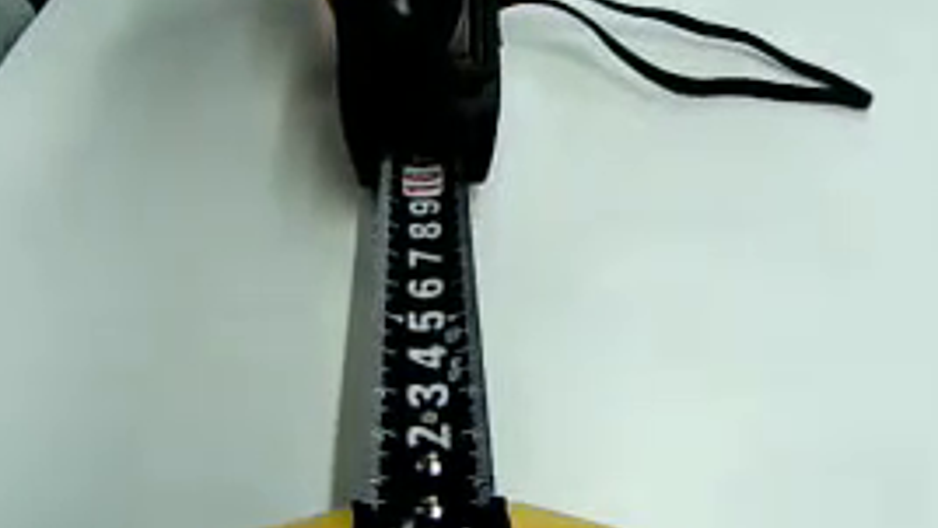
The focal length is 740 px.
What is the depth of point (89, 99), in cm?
26.3
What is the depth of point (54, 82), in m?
0.28
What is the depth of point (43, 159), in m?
0.24
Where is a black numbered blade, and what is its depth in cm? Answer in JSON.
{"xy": [432, 508], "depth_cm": 11.8}
